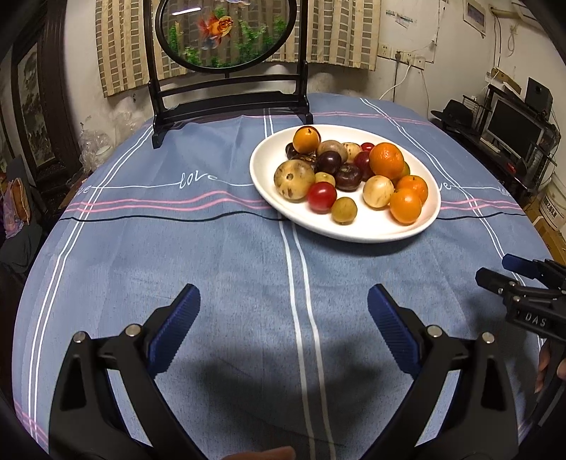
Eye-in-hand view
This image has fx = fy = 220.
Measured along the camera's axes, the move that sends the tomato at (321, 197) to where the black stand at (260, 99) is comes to 0.091 m to the left, 0.257 m up and 0.217 m forward.
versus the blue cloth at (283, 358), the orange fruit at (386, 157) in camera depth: farther
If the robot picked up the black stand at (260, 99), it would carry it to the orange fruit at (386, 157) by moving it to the right in the frame.
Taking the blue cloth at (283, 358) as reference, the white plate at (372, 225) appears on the right side in the photo.
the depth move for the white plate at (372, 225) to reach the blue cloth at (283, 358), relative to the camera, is closer
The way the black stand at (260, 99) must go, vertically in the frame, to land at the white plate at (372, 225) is down.
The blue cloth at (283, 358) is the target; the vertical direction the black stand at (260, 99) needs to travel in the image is down.
